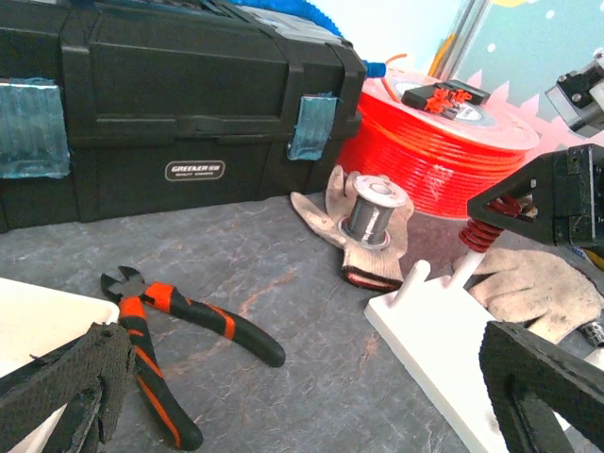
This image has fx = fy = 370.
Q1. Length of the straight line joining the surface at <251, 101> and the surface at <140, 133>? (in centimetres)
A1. 10.6 cm

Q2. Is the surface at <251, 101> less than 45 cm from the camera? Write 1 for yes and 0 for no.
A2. 1

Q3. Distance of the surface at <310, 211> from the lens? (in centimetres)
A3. 44.2 cm

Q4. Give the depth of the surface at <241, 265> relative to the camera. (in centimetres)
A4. 35.9 cm

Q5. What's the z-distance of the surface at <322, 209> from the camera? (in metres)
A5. 0.475 m

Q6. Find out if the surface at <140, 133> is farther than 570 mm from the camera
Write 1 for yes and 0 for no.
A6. 0

